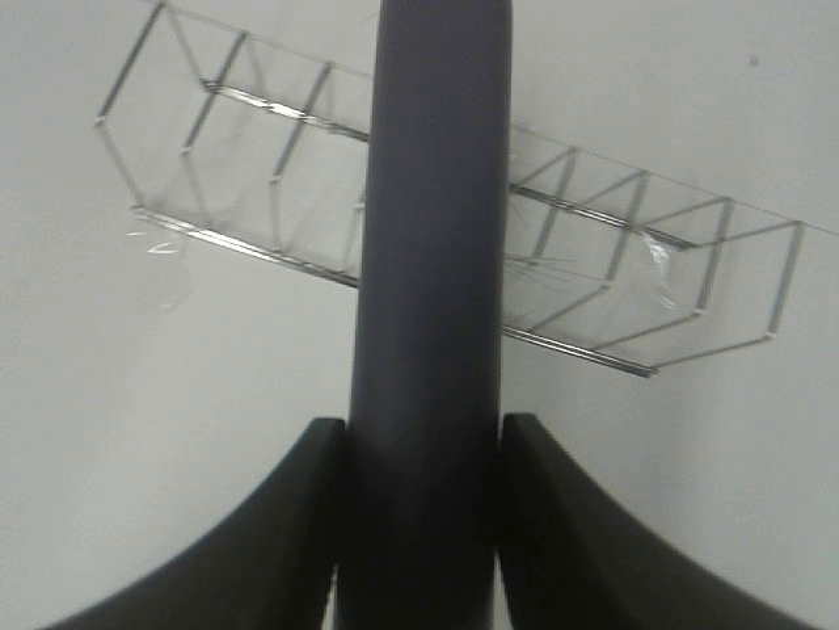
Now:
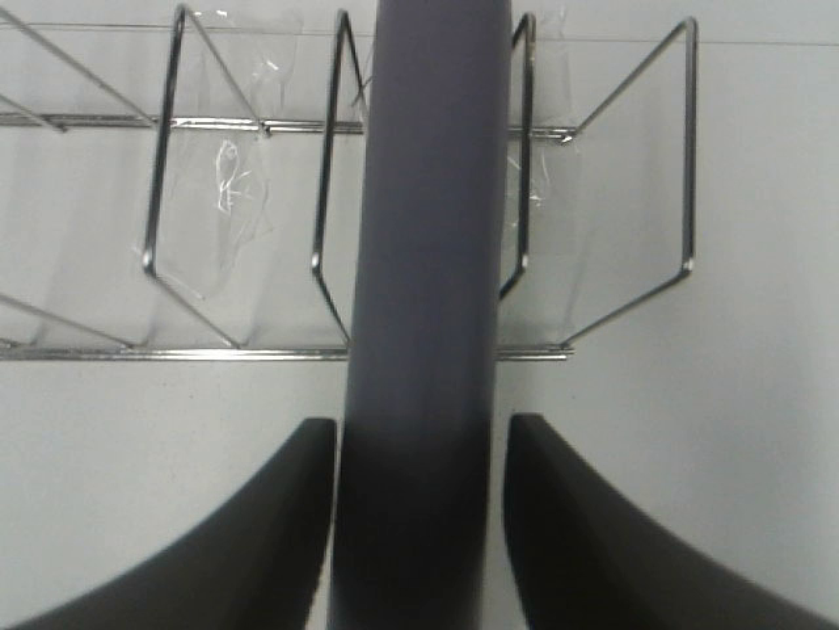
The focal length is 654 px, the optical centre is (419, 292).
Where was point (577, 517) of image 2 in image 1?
on the gripper
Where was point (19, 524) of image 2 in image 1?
[311, 392]
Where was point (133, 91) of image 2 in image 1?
hidden
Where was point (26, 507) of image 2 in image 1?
[318, 383]
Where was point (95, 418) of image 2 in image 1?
hidden
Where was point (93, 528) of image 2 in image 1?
hidden
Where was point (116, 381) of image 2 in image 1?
hidden
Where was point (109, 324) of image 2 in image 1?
hidden
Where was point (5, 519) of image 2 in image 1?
[304, 386]
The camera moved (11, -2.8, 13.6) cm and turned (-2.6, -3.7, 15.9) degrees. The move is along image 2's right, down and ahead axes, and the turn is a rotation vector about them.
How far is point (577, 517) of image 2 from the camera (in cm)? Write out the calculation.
Match in image 1: it moves with the camera, so can't triangulate
Depth: about 8.3 cm
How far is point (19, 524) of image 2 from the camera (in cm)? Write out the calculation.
Match in image 1: (311, 392)
Lens distortion: small
Without the rotation = (311, 392) rotated by (2.6, 3.7, -15.9) degrees = (381, 381)
Disparity in x = 381 - 19 = 362 px
Pixels from centre = 381 - 419 = -38 px
Depth = (focal length * move right - pixels from centre * move ahead) / disparity = (654 * 11 - (-38) * 13.6) / 362 = (7194 - (-516.8)) / 362 = 7710.8 / 362 = 21.3 cm
